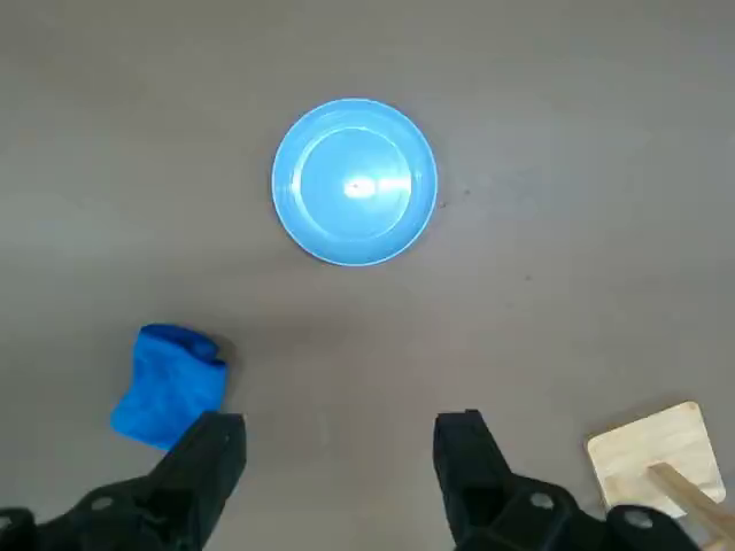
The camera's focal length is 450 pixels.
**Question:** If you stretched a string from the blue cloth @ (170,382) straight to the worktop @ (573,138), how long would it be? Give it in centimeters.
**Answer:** 58.6cm

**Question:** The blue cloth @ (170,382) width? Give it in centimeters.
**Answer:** 11.5cm

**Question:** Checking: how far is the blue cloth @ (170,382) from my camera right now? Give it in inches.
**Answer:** 21.6in

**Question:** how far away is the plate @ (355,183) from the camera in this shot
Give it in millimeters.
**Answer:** 549mm

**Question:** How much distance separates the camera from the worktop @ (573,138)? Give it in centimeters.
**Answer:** 55.0cm

